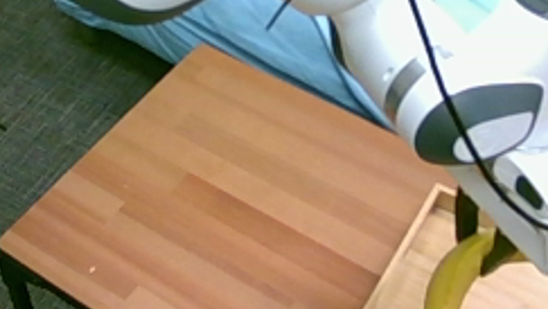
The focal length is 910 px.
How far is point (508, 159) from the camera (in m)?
0.801
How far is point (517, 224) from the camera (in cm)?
85.6
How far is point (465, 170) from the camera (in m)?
0.910
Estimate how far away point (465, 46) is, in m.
0.731
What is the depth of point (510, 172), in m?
0.807
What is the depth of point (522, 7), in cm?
72.1
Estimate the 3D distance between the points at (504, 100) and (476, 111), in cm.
2.5
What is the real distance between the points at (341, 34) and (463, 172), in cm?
23.2
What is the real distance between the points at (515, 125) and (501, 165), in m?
0.097
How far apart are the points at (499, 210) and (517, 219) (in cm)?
2.6
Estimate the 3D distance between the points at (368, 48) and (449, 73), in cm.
8.2
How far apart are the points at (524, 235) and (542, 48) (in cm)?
21.8
